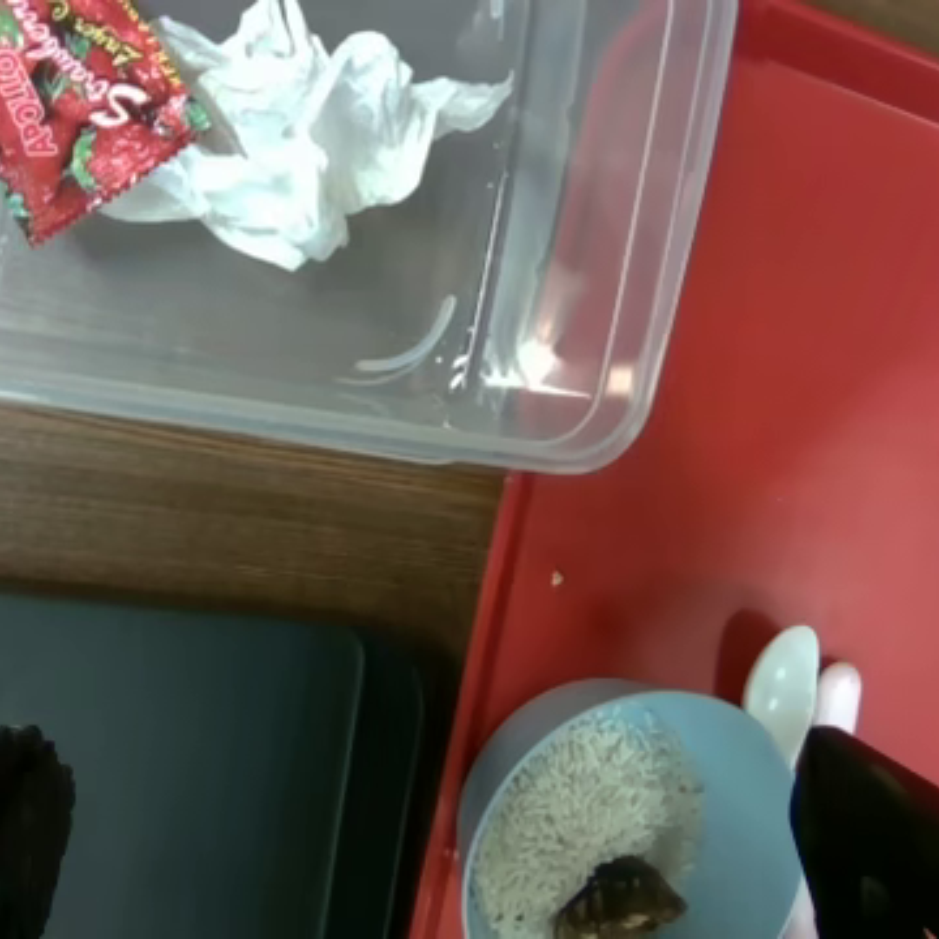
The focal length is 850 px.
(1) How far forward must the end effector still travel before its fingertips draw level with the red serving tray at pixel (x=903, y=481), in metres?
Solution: 0.222 metres
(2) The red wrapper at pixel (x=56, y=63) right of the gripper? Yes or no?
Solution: no
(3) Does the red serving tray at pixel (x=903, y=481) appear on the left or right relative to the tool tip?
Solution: right
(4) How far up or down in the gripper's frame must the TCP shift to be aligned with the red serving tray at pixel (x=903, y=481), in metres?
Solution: down by 0.075 metres
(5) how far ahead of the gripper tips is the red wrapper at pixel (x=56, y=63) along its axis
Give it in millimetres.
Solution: 165 millimetres
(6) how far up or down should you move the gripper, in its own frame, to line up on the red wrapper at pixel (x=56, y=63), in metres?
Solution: up by 0.072 metres
